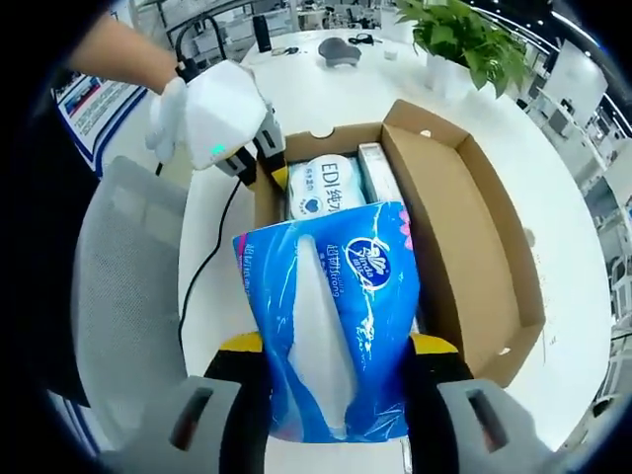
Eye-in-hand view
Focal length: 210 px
<question>The brown cardboard shoe box at pixel column 448, row 178 and the blue soft tissue pack at pixel column 332, row 316: which of them is farther from the lens?
A: the blue soft tissue pack
B: the brown cardboard shoe box</question>
<answer>B: the brown cardboard shoe box</answer>
<question>Would you say the surface at column 230, row 346 sits under 5.1cm away from the camera?
A: No
B: Yes</question>
<answer>A: No</answer>
<question>Could you check which is nearer to the camera, the surface at column 340, row 279 or the light-blue wet wipes pack at pixel column 327, row 186?
A: the surface at column 340, row 279
B: the light-blue wet wipes pack at pixel column 327, row 186</question>
<answer>A: the surface at column 340, row 279</answer>
<question>Report the point-to-point distance between the light-blue wet wipes pack at pixel column 327, row 186 and the blue soft tissue pack at pixel column 332, row 316.
A: 36.1cm
B: 78.6cm
C: 16.6cm</question>
<answer>C: 16.6cm</answer>
<question>Where along the depth axis is the slim white carton at pixel column 379, row 173, counting from the camera?
A: 11.6cm
B: 21.8cm</question>
<answer>B: 21.8cm</answer>
<question>How far off is the surface at column 501, row 254 from whoever took this picture?
A: 13.9cm
B: 20.1cm</question>
<answer>B: 20.1cm</answer>
<question>Is the surface at column 245, row 93 further away from the camera than the surface at column 380, row 130?
A: Yes
B: No</question>
<answer>B: No</answer>
